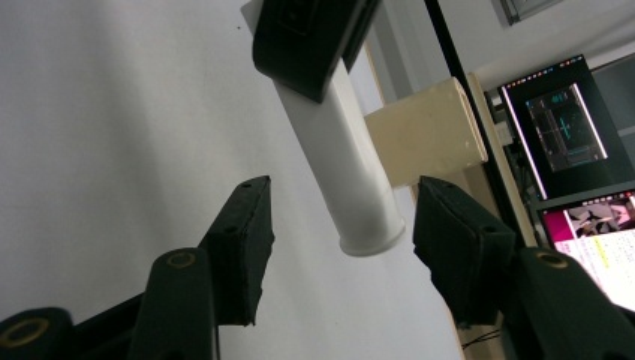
Prompt: Is the cup near (427, 131) nearer the camera than the spot at pixel (608, 140) is? Return a boolean.
Response: True

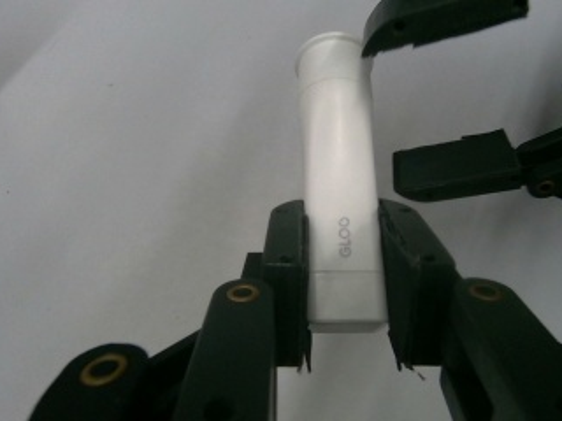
Prompt: Is the white tube near (341, 176) nearer the camera than the spot at pixel (123, 67) is? Return a boolean.
Response: True

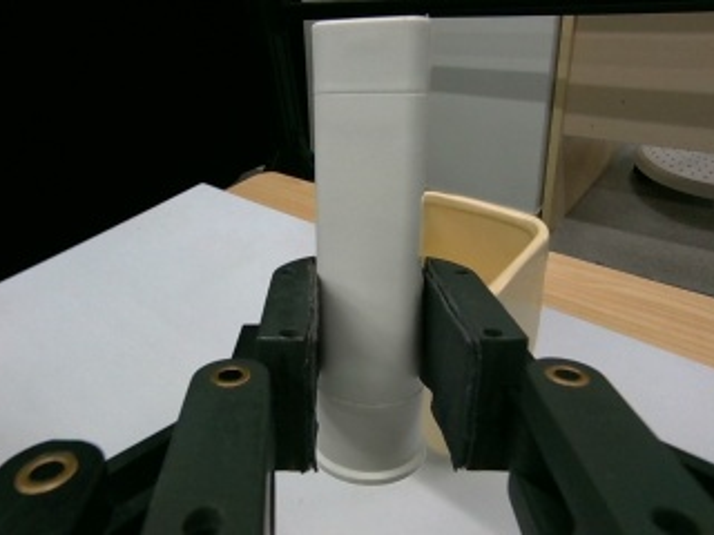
Prompt: Is the spot at pixel (295, 143) nearer the camera than the spot at pixel (184, 364) is? Return a boolean.
Response: False

